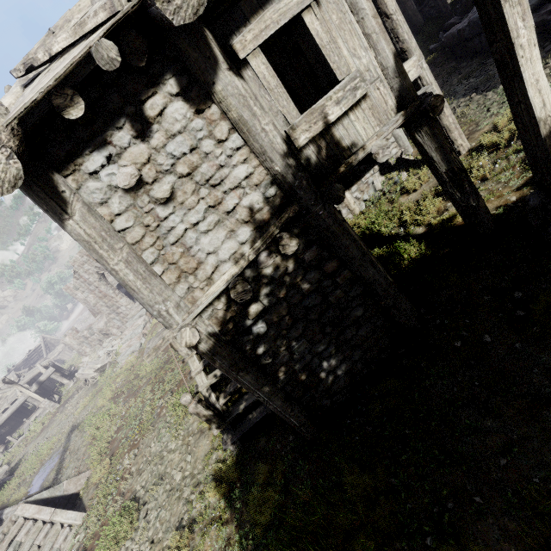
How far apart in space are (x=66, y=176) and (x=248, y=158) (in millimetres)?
2309

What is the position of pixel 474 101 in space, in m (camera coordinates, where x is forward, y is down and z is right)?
(8.52, -5.39, 6.17)

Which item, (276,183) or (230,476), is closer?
(276,183)

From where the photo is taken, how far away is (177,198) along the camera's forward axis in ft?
12.5

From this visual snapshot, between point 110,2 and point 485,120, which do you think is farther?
point 485,120

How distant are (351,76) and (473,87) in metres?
8.21

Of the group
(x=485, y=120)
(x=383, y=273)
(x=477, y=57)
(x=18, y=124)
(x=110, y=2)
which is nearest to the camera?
(x=110, y=2)

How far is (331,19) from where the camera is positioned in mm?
3744

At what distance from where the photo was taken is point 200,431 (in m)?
8.45

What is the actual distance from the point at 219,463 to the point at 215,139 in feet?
23.3

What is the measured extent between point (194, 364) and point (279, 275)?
17.7ft

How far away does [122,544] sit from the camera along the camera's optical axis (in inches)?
283

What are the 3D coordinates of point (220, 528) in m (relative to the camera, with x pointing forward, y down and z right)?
(5.59, 5.13, -1.11)

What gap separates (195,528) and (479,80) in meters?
14.6

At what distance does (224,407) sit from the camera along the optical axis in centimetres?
757

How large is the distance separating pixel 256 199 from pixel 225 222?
0.56 metres

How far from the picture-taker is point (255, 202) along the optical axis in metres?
4.01

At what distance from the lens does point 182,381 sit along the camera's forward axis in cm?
1166

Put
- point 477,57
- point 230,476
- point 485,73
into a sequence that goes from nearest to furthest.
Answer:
1. point 230,476
2. point 485,73
3. point 477,57

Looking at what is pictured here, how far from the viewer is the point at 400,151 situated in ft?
30.7

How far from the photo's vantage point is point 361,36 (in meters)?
3.88

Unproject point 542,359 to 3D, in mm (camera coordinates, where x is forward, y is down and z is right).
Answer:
(3553, 1082, 3447)

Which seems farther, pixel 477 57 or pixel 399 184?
pixel 477 57
